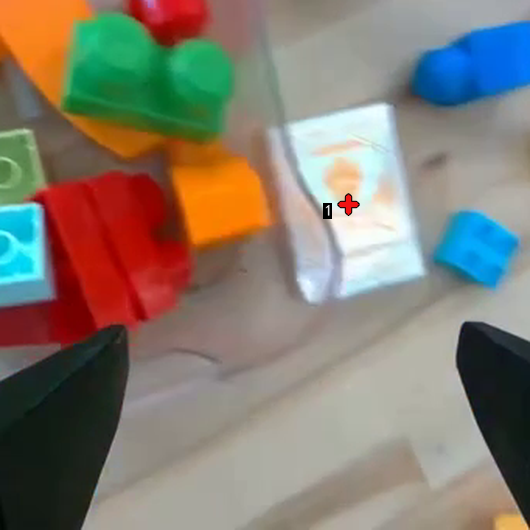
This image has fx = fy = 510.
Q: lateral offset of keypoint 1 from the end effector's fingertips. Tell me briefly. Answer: For keypoint 1: 38 millimeters to the right.
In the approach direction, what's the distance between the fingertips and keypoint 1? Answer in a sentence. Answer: I'd say 151 millimeters.
